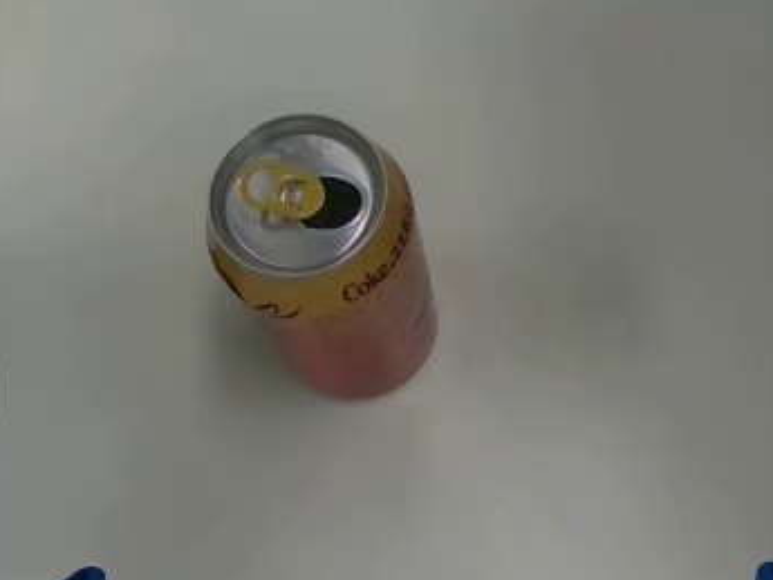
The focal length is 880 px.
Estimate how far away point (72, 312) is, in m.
0.391
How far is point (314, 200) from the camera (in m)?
0.261
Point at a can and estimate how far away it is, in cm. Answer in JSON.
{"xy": [328, 238], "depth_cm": 25.8}
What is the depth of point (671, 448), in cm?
35.0
